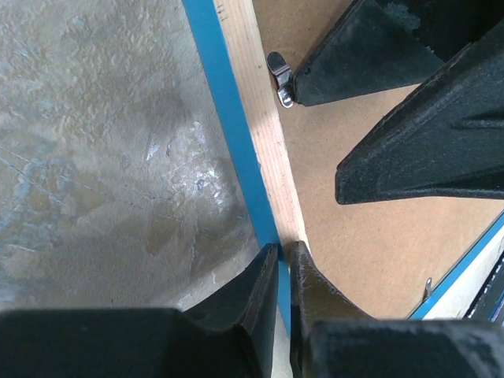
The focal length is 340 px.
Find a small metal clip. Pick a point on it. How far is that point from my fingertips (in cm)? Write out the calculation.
Where the fingertips would meet: at (285, 249), depth ~ 14.8 cm
Small metal clip: at (278, 67), depth ~ 13.7 cm
Ahead = object depth - fingertip depth = 13.7 - 14.8 = -1.1 cm
Right of the fingertips ~ -0.2 cm
Down from the fingertips ~ -7.6 cm
Distance = sqrt(ahead**2 + right**2 + down**2) = sqrt((-1.1)**2 + (-0.2)**2 + (-7.6)**2) = 7.7 cm
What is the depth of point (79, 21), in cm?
9.8
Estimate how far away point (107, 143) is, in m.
0.110
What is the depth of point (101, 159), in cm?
11.0
